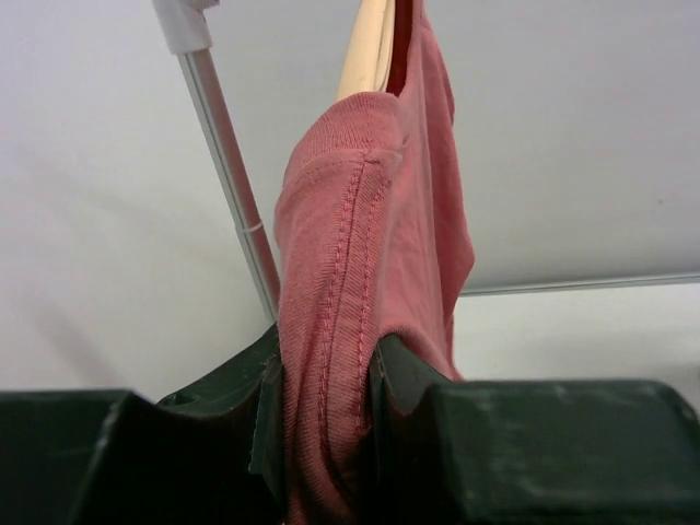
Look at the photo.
Question: What depth does the camera see pixel 201,202 at? No need to be exact.
Answer: Close to 71 cm.

Question: Give me the depth of pixel 35,149. No need to be exact.
Answer: I'd say 43 cm.

Question: am i right that pixel 550,340 is further from camera than pixel 345,269
Write 1 for yes and 0 for no.
Answer: 1

Question: Depth to pixel 517,231, please. No need to be exact.
Answer: It's about 82 cm away.

Question: Of pixel 234,281 and pixel 70,501, which has the smaller depth?
Answer: Pixel 70,501.

Question: What's the 3D distance pixel 517,231 to pixel 550,340? No need to be exact.
Answer: They're about 22 cm apart.

